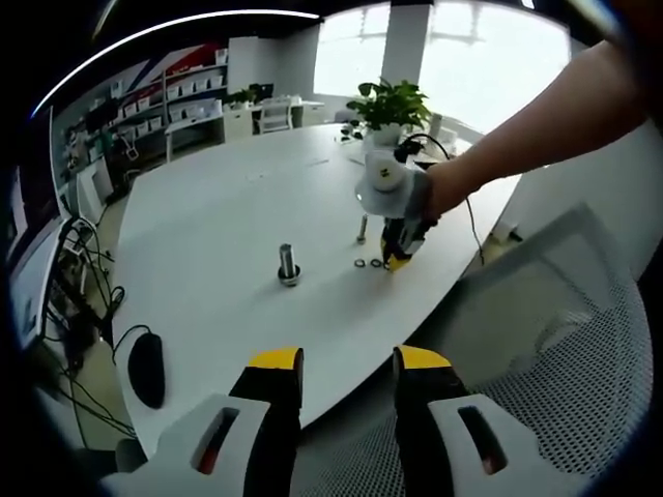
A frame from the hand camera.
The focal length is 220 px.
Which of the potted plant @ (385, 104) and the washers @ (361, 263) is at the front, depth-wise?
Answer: washers
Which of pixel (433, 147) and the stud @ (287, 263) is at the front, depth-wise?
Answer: stud @ (287, 263)
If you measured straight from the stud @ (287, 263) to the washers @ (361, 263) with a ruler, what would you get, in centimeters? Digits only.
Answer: 13.2
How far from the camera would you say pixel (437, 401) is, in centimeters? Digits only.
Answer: 5.8
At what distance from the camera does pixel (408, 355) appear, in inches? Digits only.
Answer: 3.6
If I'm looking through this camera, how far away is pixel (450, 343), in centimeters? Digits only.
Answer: 26.9
